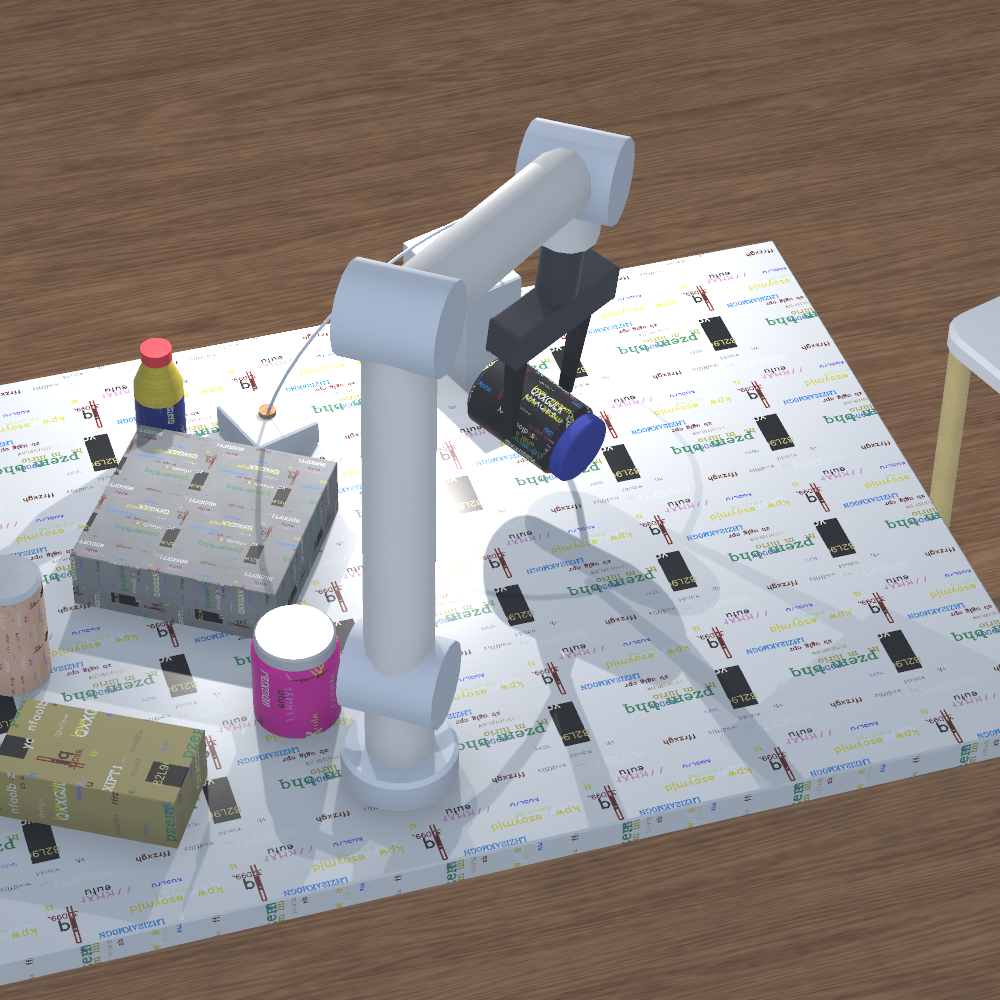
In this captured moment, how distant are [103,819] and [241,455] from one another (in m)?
0.444

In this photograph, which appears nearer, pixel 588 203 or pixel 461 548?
pixel 588 203

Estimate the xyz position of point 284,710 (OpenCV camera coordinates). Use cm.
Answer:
(-19.1, 18.7, 297.6)

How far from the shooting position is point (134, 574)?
3085mm

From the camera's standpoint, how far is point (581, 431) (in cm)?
313.2

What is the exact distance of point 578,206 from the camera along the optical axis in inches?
113.71

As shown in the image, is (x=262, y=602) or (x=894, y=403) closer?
(x=262, y=602)

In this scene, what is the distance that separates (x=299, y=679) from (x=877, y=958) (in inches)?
41.25

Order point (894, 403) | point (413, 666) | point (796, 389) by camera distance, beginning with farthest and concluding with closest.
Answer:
point (894, 403) → point (796, 389) → point (413, 666)

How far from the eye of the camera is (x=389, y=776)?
2.926 meters

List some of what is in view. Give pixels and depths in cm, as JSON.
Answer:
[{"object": "bottle", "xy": [159, 388], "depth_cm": 320.3}, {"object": "box", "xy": [101, 772], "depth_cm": 289.3}]

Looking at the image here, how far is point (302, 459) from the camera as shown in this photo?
3193 millimetres

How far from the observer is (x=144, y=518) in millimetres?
3128

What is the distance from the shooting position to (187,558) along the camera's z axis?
10.134ft

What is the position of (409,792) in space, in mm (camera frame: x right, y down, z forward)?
(-79, 255, 2923)

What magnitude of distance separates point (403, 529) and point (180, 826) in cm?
36.0

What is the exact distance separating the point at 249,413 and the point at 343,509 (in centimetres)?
14.6

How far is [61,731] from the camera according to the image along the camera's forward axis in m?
2.929
